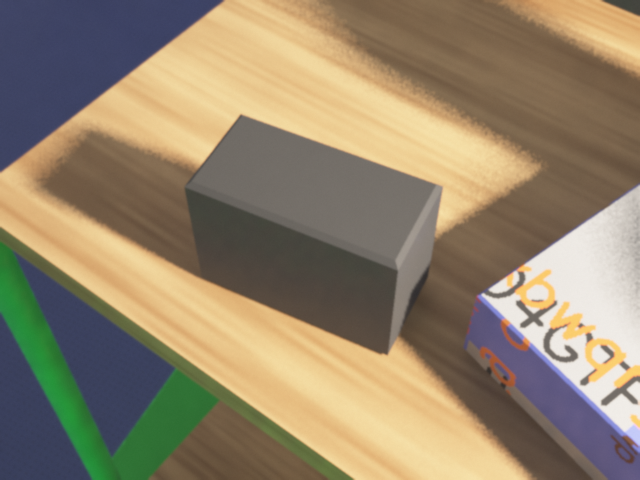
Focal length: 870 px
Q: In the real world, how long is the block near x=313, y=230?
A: 71 millimetres
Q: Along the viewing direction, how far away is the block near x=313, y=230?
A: 210 millimetres
